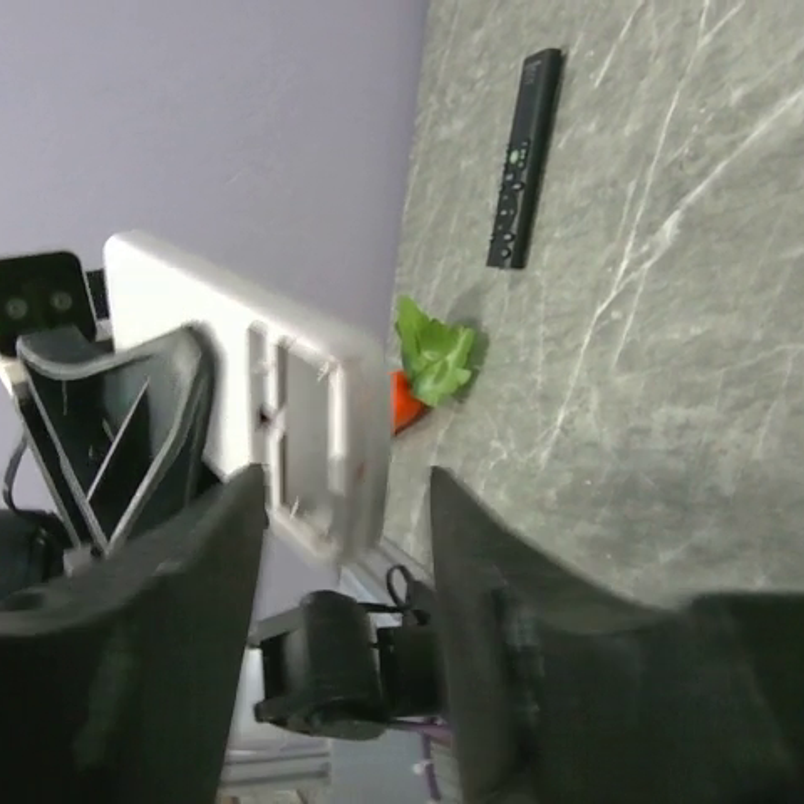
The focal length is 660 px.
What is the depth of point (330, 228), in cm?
72.7
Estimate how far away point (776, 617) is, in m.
0.033
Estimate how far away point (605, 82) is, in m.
0.409
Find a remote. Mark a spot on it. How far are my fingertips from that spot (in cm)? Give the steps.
Where the fingertips would meet: pixel (345, 480), depth ≈ 14.9 cm
Remote: pixel (541, 74), depth ≈ 45.8 cm
Forward = object depth - fingertip depth = 45.8 - 14.9 = 30.9 cm
Right of the fingertips ≈ 12.6 cm
Down from the fingertips ≈ -24.5 cm
Distance = √(forward² + right² + down²) = √(30.9² + 12.6² + (-24.5)²) = 41.4 cm
